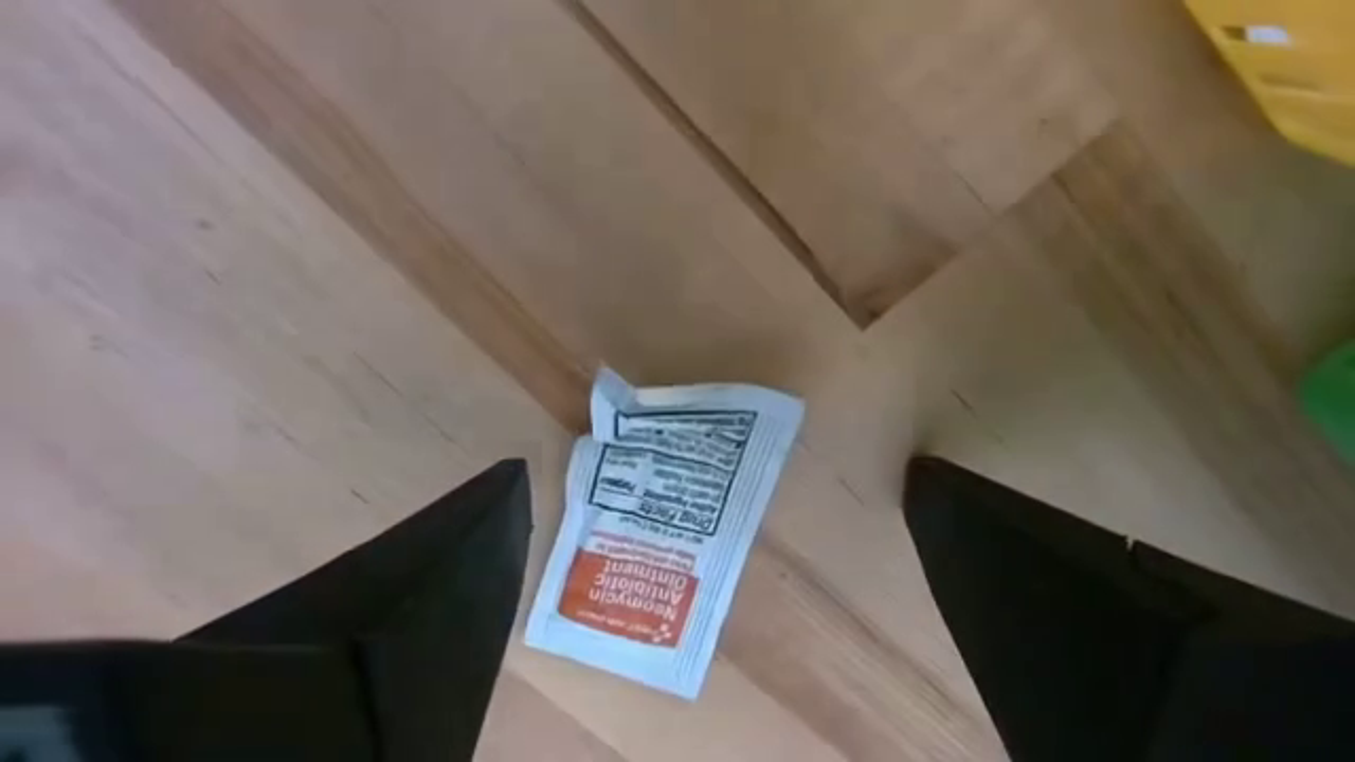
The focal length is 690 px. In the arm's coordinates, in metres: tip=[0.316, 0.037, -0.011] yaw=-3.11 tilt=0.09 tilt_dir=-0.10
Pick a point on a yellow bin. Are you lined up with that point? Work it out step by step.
Yellow bin: at (1281, 39)
Going straight down, the gripper lands at: (742, 498)
Offset right in the picture ≈ 0.054 m
Offset up in the picture ≈ 0.064 m
Picture right, in the arm's axes = (cos(yaw), sin(yaw)) = (cos(-3.11), sin(-3.11)) = (-1.000, -0.032)
Picture up, in the arm's axes = (-sin(yaw), cos(yaw)) = (0.032, -1.000)
Move = offset right × picture right + offset up × picture up = 0.054 × (-1.000, -0.032) + 0.064 × (0.032, -1.000) = (-0.052, -0.066) m
Target = tip + move = (0.316, 0.037) + (-0.052, -0.066) = (0.264, -0.029) m
Length of the move = √((-0.052)² + (-0.066)²) = 0.084 m
Lined up (within 0.02 m)? 0.084 ≥ 0.02, so no
